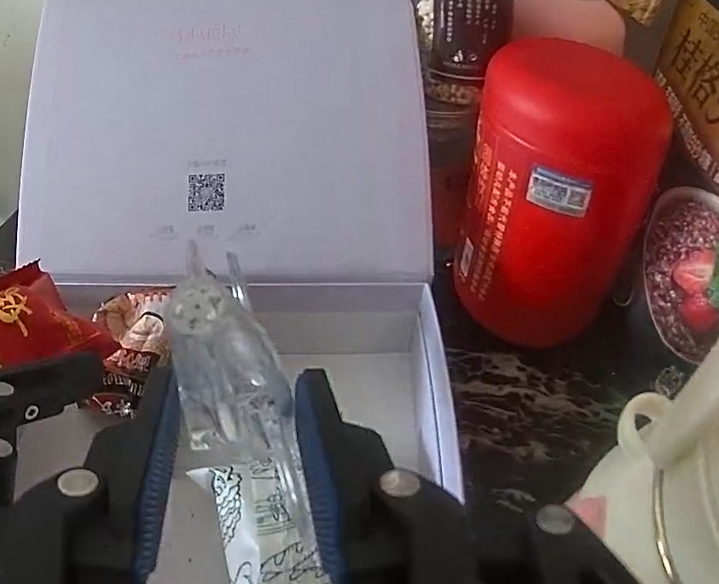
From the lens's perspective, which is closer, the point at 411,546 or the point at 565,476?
the point at 411,546

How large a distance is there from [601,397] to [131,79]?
32.1 centimetres

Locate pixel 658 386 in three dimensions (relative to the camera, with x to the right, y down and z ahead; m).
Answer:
(0.174, 0.056, 0.263)

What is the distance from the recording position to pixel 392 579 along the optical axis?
6.9cm

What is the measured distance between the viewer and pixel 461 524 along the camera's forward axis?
7.2 cm

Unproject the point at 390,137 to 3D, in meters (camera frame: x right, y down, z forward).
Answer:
(0.017, -0.076, 0.253)

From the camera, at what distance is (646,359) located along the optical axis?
0.875 feet

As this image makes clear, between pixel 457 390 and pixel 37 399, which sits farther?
pixel 457 390

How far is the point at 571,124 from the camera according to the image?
20.5 cm

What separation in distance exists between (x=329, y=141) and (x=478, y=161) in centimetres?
7.8

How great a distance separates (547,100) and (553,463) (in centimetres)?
17.7

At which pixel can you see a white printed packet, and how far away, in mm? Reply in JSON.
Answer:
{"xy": [275, 578], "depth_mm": 161}

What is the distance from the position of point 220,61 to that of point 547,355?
249mm

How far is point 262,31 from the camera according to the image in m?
0.250

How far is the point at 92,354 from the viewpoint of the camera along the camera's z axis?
162 millimetres

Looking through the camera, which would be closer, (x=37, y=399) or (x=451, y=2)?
(x=37, y=399)

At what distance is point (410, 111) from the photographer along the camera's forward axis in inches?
9.99

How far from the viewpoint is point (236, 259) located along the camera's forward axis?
0.241 meters
